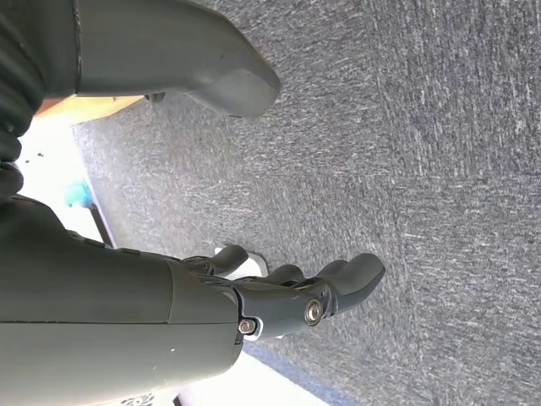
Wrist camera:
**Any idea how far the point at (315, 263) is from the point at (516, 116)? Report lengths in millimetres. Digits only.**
612

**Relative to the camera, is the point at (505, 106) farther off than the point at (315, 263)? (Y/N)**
N

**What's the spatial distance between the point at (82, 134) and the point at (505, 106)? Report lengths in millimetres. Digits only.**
2441

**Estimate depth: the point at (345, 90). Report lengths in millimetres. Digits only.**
706

